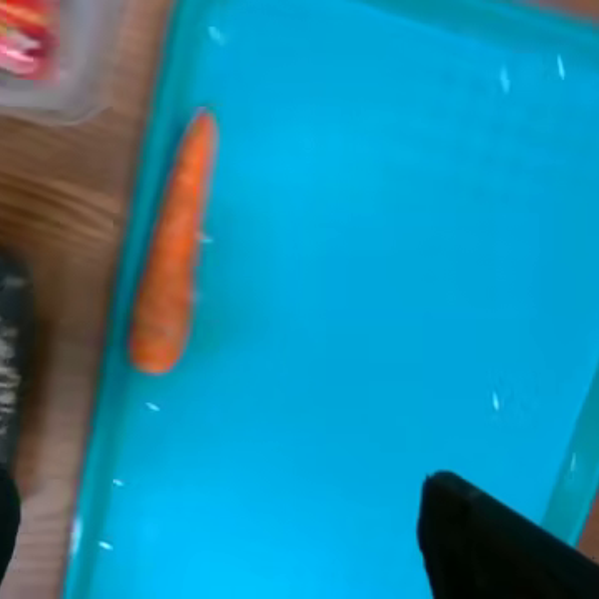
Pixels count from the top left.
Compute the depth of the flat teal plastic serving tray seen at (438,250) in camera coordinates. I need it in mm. Roughly 296 mm.
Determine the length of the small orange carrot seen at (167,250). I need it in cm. Roughly 13.1 cm.
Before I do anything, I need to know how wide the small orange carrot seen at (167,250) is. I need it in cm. Roughly 2.2 cm.
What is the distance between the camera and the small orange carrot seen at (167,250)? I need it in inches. Roughly 10.3 in.
